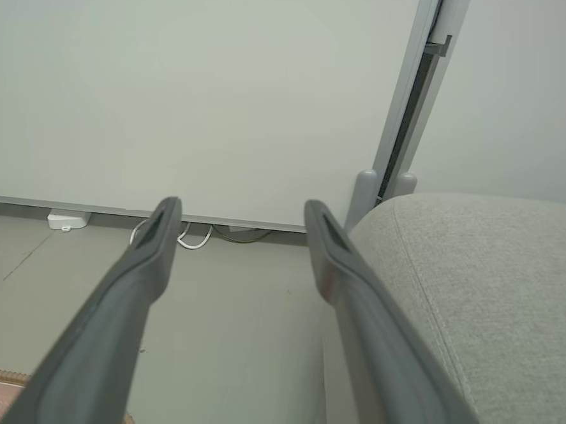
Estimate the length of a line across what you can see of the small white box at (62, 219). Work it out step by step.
True size ≈ 10.0 cm
Edge pixels: (47, 218), (87, 223)
Size in the image = sqrt((87 - 47)^2 + (223 - 218)^2) = 40 px
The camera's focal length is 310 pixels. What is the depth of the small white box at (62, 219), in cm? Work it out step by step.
Distance from the camera = focal length * true size / size in the image = 310 * 10.0 / 40 = 77.5 cm
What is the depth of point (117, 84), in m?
0.598
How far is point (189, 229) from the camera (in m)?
0.821
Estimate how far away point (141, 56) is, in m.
0.567
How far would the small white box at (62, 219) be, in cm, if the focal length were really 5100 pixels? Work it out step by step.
Distance from the camera = focal length * true size / size in the image = 5100 * 10.0 / 40 = 1275.0 cm
